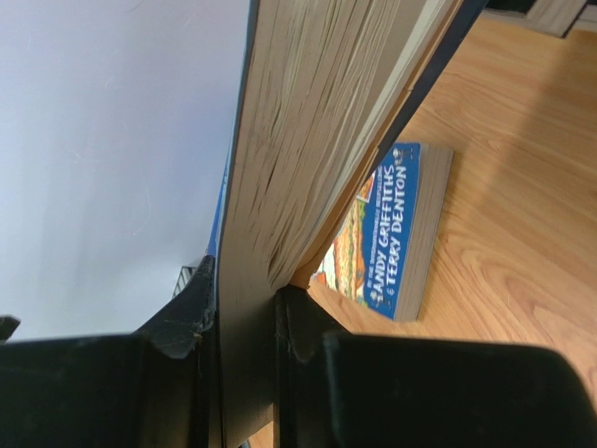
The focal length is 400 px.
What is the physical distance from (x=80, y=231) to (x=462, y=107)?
2.114ft

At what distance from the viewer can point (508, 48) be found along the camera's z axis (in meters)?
0.276

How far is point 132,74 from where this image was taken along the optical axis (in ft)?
1.898

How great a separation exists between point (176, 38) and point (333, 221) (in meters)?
0.568

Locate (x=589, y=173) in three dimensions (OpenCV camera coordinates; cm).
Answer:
(15.4, -2.7, 23.0)

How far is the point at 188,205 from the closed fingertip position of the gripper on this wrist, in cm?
62.4

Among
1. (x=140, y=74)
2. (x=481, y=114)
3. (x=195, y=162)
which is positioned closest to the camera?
(x=481, y=114)

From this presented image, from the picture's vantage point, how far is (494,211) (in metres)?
0.272

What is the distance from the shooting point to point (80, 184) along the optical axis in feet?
2.086

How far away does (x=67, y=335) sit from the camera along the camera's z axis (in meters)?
0.794

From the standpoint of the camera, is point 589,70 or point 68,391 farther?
point 589,70

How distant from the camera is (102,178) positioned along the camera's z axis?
0.646m

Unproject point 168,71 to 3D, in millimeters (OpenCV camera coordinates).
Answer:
(-200, -235, 597)

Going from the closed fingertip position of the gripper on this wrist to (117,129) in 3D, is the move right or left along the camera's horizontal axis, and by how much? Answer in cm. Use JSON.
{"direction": "left", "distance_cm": 27.3}

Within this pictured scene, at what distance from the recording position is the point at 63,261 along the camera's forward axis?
69.9 cm

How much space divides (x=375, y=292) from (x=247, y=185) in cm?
24.0

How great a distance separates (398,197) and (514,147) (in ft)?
0.258

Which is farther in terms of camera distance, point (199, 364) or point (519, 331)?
point (519, 331)

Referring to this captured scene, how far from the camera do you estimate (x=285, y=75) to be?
0.094m

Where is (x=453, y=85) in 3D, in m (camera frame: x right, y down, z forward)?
(0.114, -0.102, 0.309)

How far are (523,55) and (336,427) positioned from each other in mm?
298

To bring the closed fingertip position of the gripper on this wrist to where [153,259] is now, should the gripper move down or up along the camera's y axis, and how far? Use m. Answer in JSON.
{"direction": "down", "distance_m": 0.055}

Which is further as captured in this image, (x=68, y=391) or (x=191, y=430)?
(x=191, y=430)

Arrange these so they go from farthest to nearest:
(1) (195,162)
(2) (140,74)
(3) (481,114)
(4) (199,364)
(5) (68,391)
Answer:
(1) (195,162), (2) (140,74), (3) (481,114), (4) (199,364), (5) (68,391)

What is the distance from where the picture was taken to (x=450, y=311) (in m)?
0.291

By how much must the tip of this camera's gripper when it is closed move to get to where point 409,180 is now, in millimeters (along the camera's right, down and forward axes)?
(96, -47, 147)
